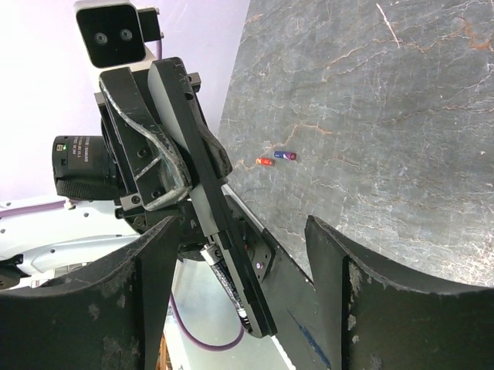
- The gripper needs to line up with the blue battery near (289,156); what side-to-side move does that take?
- Just about 6.9 centimeters right.
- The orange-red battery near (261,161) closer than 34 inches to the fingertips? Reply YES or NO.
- YES
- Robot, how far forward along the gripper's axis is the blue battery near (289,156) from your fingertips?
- Around 23.5 centimeters to go.
